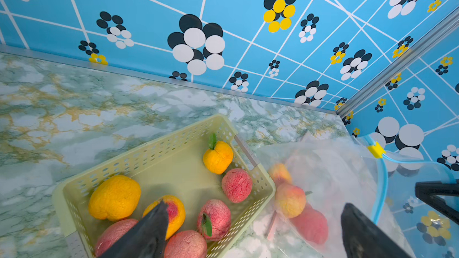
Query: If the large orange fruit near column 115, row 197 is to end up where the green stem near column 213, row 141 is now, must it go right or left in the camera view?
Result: right
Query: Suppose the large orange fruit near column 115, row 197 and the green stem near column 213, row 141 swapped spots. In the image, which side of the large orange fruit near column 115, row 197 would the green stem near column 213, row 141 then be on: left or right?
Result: left
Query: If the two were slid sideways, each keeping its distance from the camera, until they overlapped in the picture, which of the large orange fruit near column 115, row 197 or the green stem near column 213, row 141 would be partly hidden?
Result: the green stem
